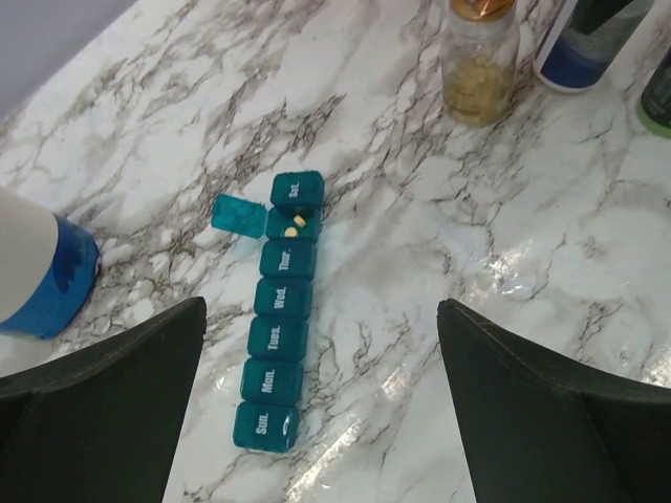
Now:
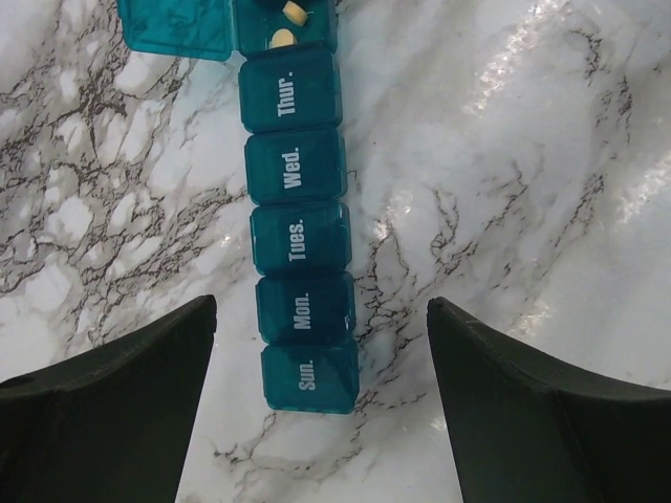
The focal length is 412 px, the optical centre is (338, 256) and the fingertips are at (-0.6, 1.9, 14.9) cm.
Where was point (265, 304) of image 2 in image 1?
[248, 373]
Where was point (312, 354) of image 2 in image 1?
[269, 409]
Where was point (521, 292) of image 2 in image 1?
[402, 391]
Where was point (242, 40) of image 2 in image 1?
[269, 229]
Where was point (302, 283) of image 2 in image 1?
[272, 363]
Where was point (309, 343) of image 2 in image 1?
[268, 402]
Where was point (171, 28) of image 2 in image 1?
[233, 217]
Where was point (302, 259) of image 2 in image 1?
[275, 349]
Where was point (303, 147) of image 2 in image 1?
[288, 287]
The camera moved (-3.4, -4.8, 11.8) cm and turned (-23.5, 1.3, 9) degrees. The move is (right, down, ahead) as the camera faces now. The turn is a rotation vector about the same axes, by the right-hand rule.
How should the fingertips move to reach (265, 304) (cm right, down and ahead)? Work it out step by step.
Match in image 1: (248, 373)
Lens distortion: small
Without the rotation = (248, 373) rotated by (23.5, -1.3, -9) degrees = (247, 214)
Shift in y = 214 - 304 = -90 px
Pixels from centre = 214 - 256 = -42 px
Depth = (focal length * move down - pixels from centre * move ahead) / shift = (412 * (-4.8) - (-42) * 11.8) / (-90) = (-1977.6 - (-495.6)) / (-90) = -1482 / (-90) = 16.5 cm
Right of the camera = (x - centre x) * depth / focal length = (265 - 338) * 16.5 / 412 = -2.9 cm
Down from the camera = (y - centre y) * depth / focal length = (304 - 256) * 16.5 / 412 = 1.9 cm
From the fingertips = (right, down, depth) - fingertips = (-2.9, 1.9, 16.5) - (-0.6, 1.9, 14.9) = (-2.3, 0.0, 1.6) cm
Would the fingertips close on that exact spot? maybe
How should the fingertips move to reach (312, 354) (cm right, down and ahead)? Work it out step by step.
Match in image 1: (269, 409)
Lens distortion: small
Without the rotation = (269, 409) rotated by (23.5, -1.3, -9) degrees = (275, 243)
Shift in y = 243 - 354 = -111 px
Pixels from centre = 243 - 256 = -13 px
Depth = (focal length * move down - pixels from centre * move ahead) / shift = (412 * (-4.8) - (-13) * 11.8) / (-111) = (-1977.6 - (-153.4)) / (-111) = -1824.2 / (-111) = 16.4 cm
Right of the camera = (x - centre x) * depth / focal length = (312 - 338) * 16.4 / 412 = -1.0 cm
Down from the camera = (y - centre y) * depth / focal length = (354 - 256) * 16.4 / 412 = 3.9 cm
From the fingertips = (right, down, depth) - fingertips = (-1.0, 3.9, 16.4) - (-0.6, 1.9, 14.9) = (-0.4, 2.0, 1.5) cm
Would the fingertips close on that exact spot? no
